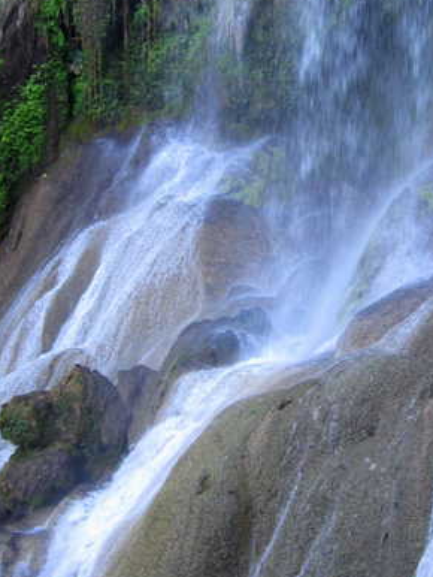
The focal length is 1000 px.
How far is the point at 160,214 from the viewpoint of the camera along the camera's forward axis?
15.3m

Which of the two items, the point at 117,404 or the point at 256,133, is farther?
the point at 256,133

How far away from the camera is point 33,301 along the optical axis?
52.8 ft

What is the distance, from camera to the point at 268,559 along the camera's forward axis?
24.9 ft

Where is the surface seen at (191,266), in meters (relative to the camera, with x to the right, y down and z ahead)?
(-0.33, -0.31, 13.88)

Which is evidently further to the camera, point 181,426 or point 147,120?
point 147,120

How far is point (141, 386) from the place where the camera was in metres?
11.5

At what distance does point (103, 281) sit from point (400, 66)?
5.44 metres

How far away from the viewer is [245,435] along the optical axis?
836cm

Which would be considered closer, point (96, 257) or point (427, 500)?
point (427, 500)

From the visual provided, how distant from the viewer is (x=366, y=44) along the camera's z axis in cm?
1504

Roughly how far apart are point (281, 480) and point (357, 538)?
95 centimetres

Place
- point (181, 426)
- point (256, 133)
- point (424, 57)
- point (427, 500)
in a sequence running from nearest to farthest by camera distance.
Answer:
point (427, 500) → point (181, 426) → point (424, 57) → point (256, 133)

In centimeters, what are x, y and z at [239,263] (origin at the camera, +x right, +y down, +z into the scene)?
(33, -35, 1398)

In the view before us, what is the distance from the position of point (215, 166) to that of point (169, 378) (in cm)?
643

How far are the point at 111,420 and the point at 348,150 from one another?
6491 millimetres

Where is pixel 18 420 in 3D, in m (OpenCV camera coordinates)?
(-2.12, 1.41, 11.09)

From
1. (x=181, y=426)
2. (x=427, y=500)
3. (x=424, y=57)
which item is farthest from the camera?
(x=424, y=57)

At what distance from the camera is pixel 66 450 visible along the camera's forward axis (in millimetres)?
10853

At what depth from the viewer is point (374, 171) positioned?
15063mm

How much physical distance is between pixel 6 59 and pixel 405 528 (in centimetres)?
1527

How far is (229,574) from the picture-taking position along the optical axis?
780 centimetres

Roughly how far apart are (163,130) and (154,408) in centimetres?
872
